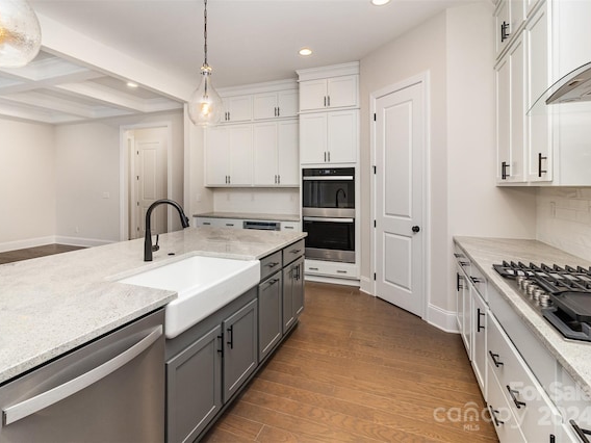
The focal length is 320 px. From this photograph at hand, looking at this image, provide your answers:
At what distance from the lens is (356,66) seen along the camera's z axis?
413 centimetres

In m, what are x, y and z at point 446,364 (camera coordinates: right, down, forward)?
(1.12, 1.07, 2.40)

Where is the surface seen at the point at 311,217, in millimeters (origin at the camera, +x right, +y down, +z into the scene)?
(217, -51, 4394)

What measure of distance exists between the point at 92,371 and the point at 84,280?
2.03 feet

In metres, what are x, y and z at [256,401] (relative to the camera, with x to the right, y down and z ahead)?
(-0.24, 1.11, 1.94)

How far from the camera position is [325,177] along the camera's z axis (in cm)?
431

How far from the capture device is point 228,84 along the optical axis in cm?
491

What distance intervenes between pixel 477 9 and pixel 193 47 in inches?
114

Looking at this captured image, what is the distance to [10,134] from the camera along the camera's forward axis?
6126mm

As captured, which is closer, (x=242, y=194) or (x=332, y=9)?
(x=332, y=9)

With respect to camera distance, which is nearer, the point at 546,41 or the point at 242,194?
the point at 546,41

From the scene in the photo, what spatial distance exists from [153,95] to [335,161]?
3.45 meters

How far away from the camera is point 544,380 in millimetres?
1037

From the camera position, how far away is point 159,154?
258 inches

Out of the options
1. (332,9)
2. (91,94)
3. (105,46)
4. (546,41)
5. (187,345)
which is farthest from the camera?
(91,94)

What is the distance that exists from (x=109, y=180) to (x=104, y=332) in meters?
6.51

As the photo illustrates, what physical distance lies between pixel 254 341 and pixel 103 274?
994 mm

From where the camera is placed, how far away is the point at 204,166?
17.5ft

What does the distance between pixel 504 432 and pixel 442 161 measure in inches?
87.6

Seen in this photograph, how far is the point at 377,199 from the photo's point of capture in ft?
12.6

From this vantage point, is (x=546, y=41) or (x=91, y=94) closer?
(x=546, y=41)

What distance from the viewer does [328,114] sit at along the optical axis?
4.27 metres

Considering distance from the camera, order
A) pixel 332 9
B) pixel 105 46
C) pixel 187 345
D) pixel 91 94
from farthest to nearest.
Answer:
pixel 91 94
pixel 105 46
pixel 332 9
pixel 187 345
